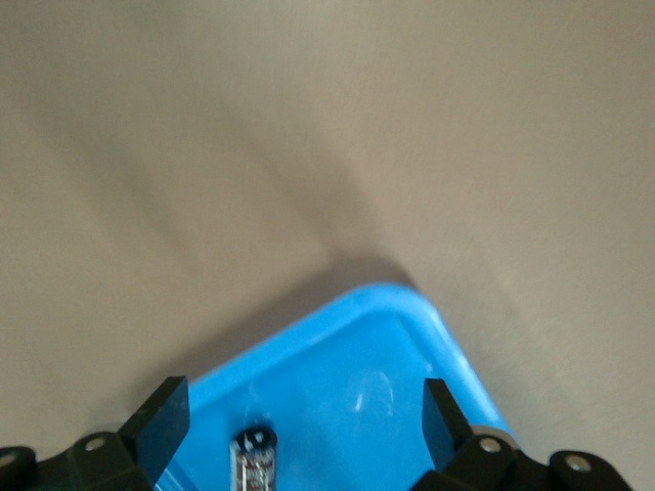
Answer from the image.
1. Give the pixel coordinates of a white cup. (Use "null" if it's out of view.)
null
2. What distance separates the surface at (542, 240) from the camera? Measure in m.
~0.235 metres
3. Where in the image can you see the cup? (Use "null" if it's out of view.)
null
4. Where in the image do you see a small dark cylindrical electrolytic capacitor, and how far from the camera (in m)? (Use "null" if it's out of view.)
(252, 460), 0.248 metres
